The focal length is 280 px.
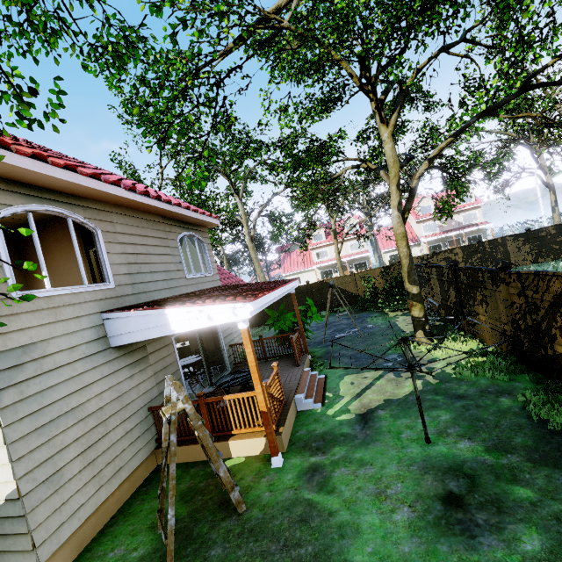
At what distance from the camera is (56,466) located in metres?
4.34

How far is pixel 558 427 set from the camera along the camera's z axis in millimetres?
4613

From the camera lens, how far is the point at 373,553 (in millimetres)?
3365

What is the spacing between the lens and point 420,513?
3725mm

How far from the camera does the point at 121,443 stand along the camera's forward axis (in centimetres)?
553

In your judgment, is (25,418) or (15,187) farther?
(15,187)

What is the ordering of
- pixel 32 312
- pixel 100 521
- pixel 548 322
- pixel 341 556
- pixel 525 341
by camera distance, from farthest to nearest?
pixel 525 341, pixel 548 322, pixel 100 521, pixel 32 312, pixel 341 556

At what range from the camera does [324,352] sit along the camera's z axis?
11.4 m

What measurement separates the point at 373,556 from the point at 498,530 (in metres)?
1.48

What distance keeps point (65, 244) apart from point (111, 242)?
62.5 inches

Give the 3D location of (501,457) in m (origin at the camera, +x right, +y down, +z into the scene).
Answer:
(3.38, 2.69, 4.30)

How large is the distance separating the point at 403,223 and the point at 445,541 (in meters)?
8.06

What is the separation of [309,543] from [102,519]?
3.72m

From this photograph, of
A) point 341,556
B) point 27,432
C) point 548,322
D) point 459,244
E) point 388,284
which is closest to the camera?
point 341,556

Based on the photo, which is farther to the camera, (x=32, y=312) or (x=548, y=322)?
(x=548, y=322)

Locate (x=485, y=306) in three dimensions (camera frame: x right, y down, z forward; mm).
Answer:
(5824, 739, 8016)

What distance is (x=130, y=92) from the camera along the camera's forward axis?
1382cm

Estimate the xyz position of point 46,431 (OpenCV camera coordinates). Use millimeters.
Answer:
(-3608, 2322, 4332)

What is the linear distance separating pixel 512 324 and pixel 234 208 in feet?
152

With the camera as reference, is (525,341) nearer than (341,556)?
No

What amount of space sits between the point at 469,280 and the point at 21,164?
10.9 m

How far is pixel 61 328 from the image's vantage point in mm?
4891

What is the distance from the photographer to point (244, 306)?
516cm
